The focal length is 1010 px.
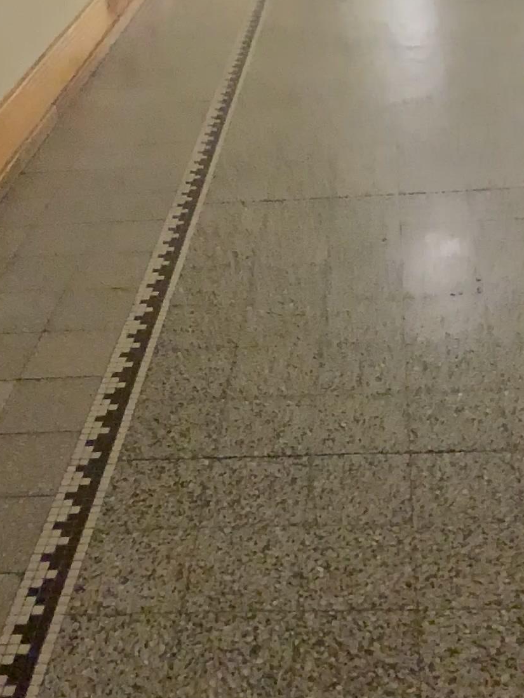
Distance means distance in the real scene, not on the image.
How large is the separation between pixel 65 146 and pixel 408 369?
72.0 inches

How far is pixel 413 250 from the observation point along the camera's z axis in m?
2.66

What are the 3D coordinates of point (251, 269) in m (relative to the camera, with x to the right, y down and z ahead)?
(-0.03, -0.21, 2.67)

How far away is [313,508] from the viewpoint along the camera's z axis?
1.90 m

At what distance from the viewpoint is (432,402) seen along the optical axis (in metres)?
2.11

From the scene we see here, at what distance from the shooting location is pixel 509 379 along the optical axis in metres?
2.14

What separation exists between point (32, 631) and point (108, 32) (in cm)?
346

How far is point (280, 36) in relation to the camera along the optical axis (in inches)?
170

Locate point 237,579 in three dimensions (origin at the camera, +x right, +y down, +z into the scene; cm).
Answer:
(-4, 40, 177)

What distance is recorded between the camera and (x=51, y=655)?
5.51 ft

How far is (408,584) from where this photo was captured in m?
1.71

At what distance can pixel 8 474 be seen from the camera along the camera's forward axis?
2072 mm

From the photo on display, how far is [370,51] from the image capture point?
4037 mm

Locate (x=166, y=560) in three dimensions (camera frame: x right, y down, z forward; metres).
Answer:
(-0.17, 0.38, 1.83)

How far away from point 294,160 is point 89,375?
1.22 m
